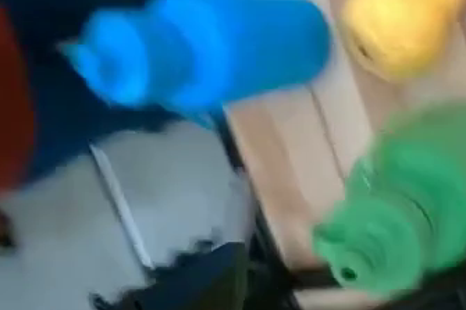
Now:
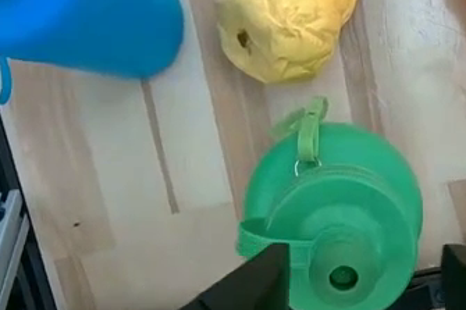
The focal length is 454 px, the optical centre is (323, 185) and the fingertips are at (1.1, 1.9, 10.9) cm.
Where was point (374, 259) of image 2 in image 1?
[385, 259]
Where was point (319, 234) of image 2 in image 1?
[351, 240]
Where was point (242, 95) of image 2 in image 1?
[382, 84]
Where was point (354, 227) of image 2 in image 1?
[374, 237]
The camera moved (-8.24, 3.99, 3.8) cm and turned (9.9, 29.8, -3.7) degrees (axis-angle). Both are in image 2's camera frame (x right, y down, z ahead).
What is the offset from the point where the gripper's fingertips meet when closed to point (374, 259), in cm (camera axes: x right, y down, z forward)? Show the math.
In image 1: (385, 259)
Lens distortion: small
Corrected for the turn = (385, 259) rotated by (-9.9, -29.8, 3.7) degrees = (127, 349)
Disparity in x = 127 − 374 = -247 px
Pixels from centre = 127 − 323 = -196 px
Depth = (focal length × move right − pixels from centre × move ahead) / disparity = (454 × (-8.24) − (-196) × 3.8) / (-247) = (-3740.96 − (-744.8)) / (-247) = -2996.16 / (-247) = 12.1 cm
Right of the camera = (x − centre x) × depth / focal length = (374 − 323) × 12.1 / 454 = 1.4 cm
Down from the camera = (y − centre y) × depth / focal length = (259 − 185) × 12.1 / 454 = 2.0 cm
Offset = (right, down, depth) − fingertips = (1.4, 2.0, 12.1) − (1.1, 1.9, 10.9) = (0.3, 0.1, 1.2) cm
If I closed now, would that point be between the fingertips? maybe
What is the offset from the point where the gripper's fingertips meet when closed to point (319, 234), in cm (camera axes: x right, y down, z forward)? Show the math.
In image 1: (351, 240)
Lens distortion: small
Corrected for the turn = (351, 240) rotated by (-9.9, -29.8, 3.7) degrees = (87, 329)
Disparity in x = 87 − 319 = -232 px
Pixels from centre = 87 − 323 = -236 px
Depth = (focal length × move right − pixels from centre × move ahead) / disparity = (454 × (-8.24) − (-236) × 3.8) / (-232) = (-3740.96 − (-896.8)) / (-232) = -2844.16 / (-232) = 12.3 cm
Right of the camera = (x − centre x) × depth / focal length = (319 − 323) × 12.3 / 454 = -0.1 cm
Down from the camera = (y − centre y) × depth / focal length = (234 − 185) × 12.3 / 454 = 1.3 cm
Offset = (right, down, depth) − fingertips = (-0.1, 1.3, 12.3) − (1.1, 1.9, 10.9) = (-1.2, -0.6, 1.4) cm
If I closed now, would that point be between the fingertips? maybe
